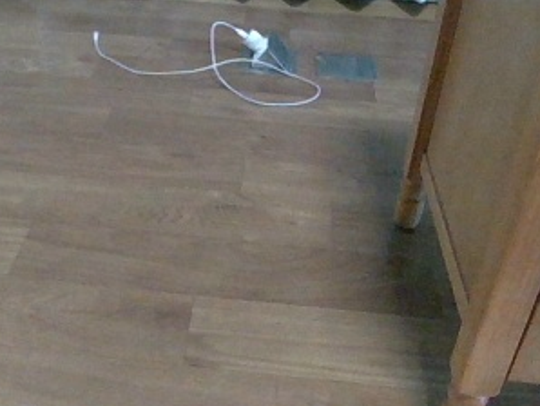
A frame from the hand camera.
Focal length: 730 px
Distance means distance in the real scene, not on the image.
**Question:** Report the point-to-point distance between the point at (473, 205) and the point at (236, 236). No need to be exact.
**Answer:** 40 centimeters

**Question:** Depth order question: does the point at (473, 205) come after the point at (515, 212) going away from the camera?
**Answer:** yep

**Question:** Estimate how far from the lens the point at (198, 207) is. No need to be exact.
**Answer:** 108 centimeters

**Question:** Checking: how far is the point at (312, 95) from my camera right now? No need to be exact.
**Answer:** 143 centimeters

